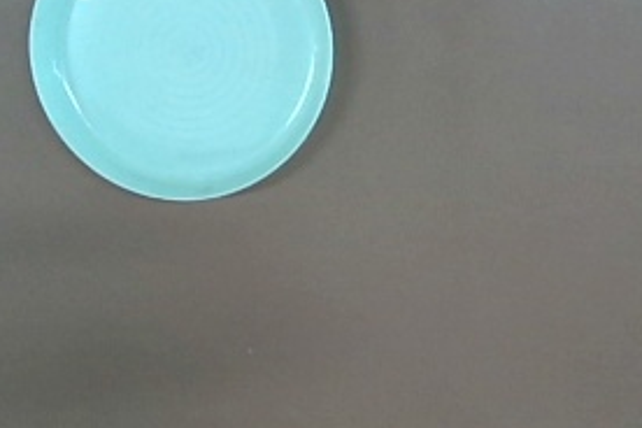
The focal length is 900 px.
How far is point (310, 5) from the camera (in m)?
0.553
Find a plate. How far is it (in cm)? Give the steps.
Pixel: (180, 45)
Edges: (31, 47), (331, 47)
Apparent span = 331 - 31 = 300 px
True span ~ 18.5 cm
Depth = focal length * true span / apparent span = 900 * 18.5 / 300 = 55.5 cm
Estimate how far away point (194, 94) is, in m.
0.564
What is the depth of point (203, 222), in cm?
57.6
